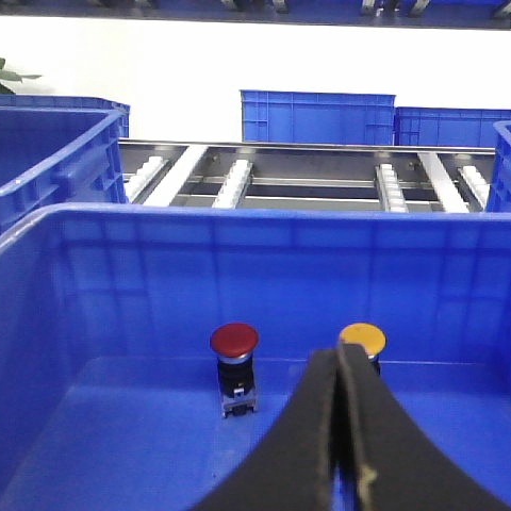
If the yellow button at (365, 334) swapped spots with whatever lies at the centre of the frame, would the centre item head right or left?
right
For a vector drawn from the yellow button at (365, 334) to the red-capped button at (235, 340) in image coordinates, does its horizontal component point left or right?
left
